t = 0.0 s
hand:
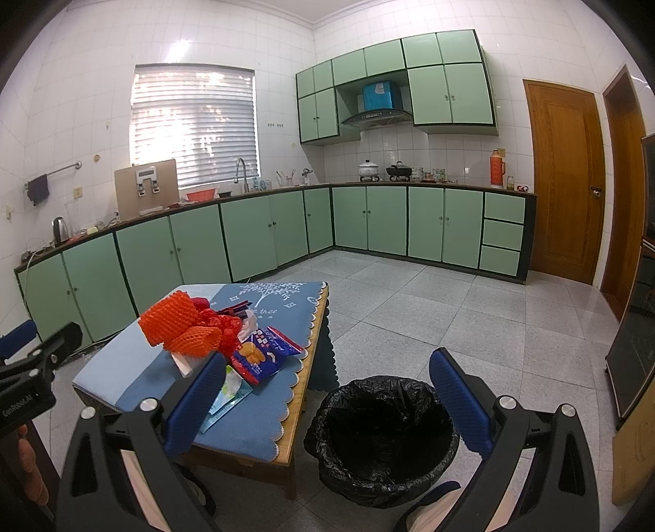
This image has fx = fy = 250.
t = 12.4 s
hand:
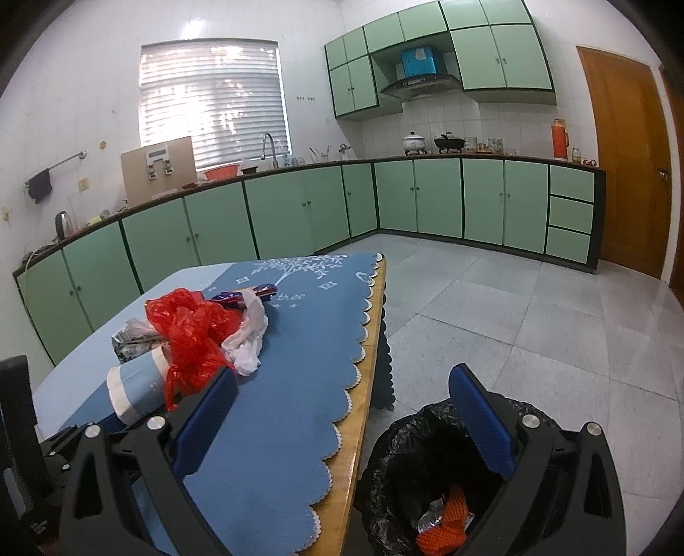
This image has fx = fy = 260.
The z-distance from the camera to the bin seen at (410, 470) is 0.3 m.
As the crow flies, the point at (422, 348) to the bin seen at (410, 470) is 0.7 m.
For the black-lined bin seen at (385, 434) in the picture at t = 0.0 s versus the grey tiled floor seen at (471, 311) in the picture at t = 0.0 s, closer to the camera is the black-lined bin.
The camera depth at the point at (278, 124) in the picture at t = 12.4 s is 2.2 m.
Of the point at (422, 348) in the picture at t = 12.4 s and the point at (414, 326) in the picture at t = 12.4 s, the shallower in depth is the point at (422, 348) in the picture at t = 12.4 s.
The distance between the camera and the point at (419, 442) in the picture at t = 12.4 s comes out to 0.4 m.
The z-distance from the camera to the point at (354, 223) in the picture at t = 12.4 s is 2.5 m.
